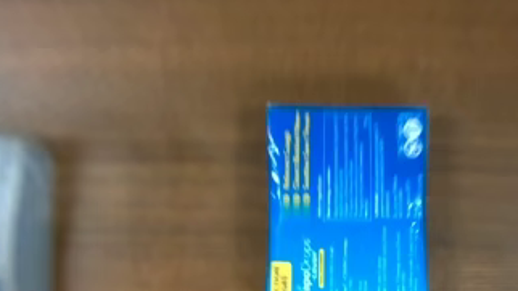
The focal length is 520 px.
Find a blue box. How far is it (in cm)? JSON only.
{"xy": [346, 153], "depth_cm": 26.1}
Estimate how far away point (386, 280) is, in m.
0.255
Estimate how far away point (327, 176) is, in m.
0.259
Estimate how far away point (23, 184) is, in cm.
27.0
